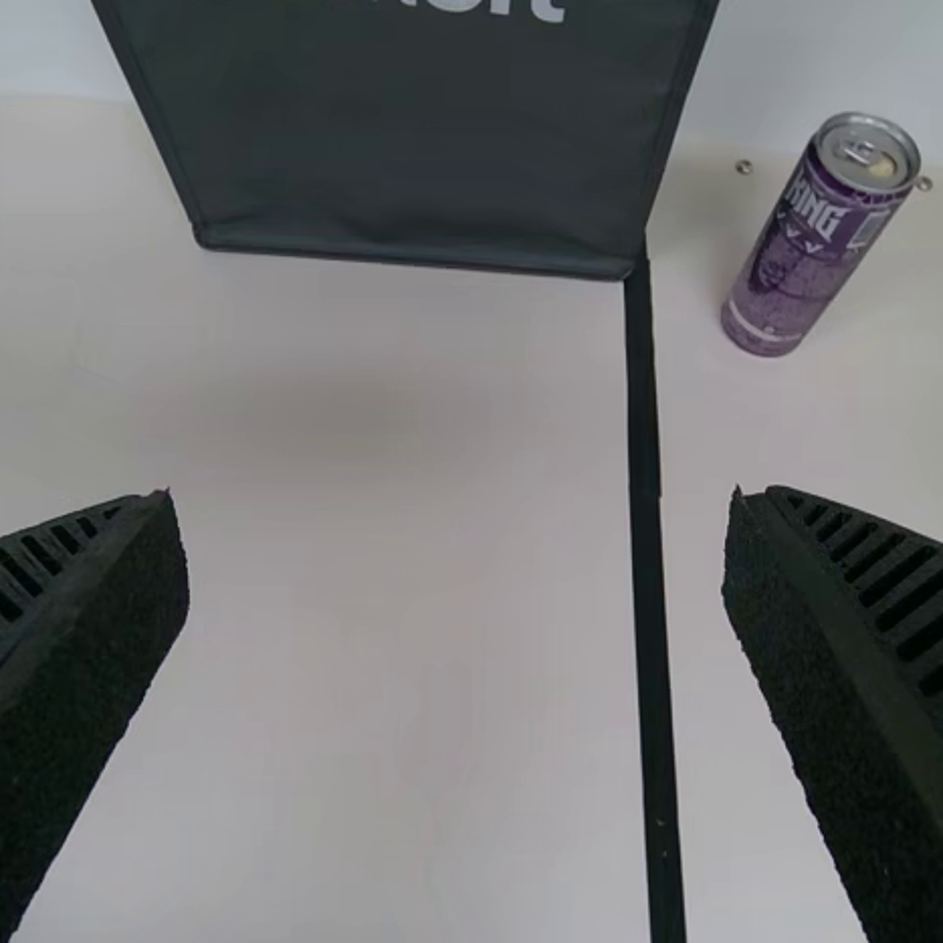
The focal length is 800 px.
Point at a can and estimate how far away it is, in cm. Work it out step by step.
Location: (816, 253)
Edge pixels: (733, 340), (891, 123)
Apparent size = √((891 − 733)² + (340 − 123)²) = 268 px
Real size ≈ 15.4 cm
Depth = focal length × real size / apparent size = 800 × 15.4 / 268 = 46.0 cm
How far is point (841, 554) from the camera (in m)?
0.099
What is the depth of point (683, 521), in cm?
46.8
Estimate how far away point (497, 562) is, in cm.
45.0
